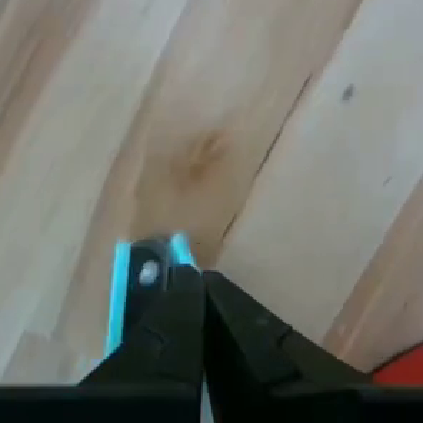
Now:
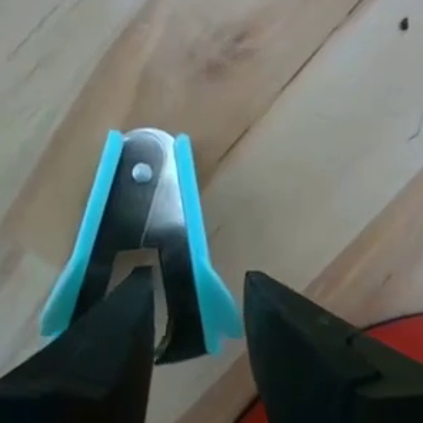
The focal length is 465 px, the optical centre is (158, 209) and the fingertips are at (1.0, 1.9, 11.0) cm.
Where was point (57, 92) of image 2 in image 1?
[74, 222]
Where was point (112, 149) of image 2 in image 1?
[124, 260]
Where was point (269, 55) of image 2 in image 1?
[239, 147]
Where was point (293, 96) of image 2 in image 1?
[269, 175]
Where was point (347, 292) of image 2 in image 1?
[369, 323]
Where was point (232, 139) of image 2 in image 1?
[226, 222]
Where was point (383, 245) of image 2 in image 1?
[392, 276]
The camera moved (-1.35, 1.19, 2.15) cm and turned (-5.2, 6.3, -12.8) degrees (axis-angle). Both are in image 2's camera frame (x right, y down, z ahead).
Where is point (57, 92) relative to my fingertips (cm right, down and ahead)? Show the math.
Match in image 1: (74, 222)
Lens distortion: small
With the camera's turn undone = (74, 222) rotated by (5.2, -6.3, 12.8) degrees = (24, 155)
Disparity in y = 155 - 92 = 63 px
Pixels from centre = 155 - 209 = -54 px
Depth = (focal length * move down - pixels from centre * move ahead) / disparity = (465 * 1.19 - (-54) * 2.15) / 63 = (553.35 - (-116.1)) / 63 = 669.45 / 63 = 10.6 cm
Right of the camera = (x - centre x) * depth / focal length = (57 - 158) * 10.6 / 465 = -2.3 cm
Down from the camera = (y - centre y) * depth / focal length = (92 - 209) * 10.6 / 465 = -2.7 cm
From the fingertips = (right, down, depth) - fingertips = (-2.3, -2.7, 10.6) - (1.0, 1.9, 11.0) = (-3.3, -4.6, -0.4) cm
If I closed now, would that point be between the fingertips? no
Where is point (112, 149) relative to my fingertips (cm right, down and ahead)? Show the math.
Match in image 1: (124, 260)
Lens distortion: small
With the camera's turn undone = (124, 260) rotated by (5.2, -6.3, 12.8) degrees = (67, 204)
Disparity in y = 204 - 149 = 55 px
Pixels from centre = 204 - 209 = -5 px
Depth = (focal length * move down - pixels from centre * move ahead) / disparity = (465 * 1.19 - (-5) * 2.15) / 55 = (553.35 - (-10.75)) / 55 = 564.1 / 55 = 10.3 cm
Right of the camera = (x - centre x) * depth / focal length = (112 - 158) * 10.3 / 465 = -1.0 cm
Down from the camera = (y - centre y) * depth / focal length = (149 - 209) * 10.3 / 465 = -1.3 cm
From the fingertips = (right, down, depth) - fingertips = (-1.0, -1.3, 10.3) - (1.0, 1.9, 11.0) = (-2.0, -3.2, -0.7) cm
If I closed now, would that point be between the fingertips? no
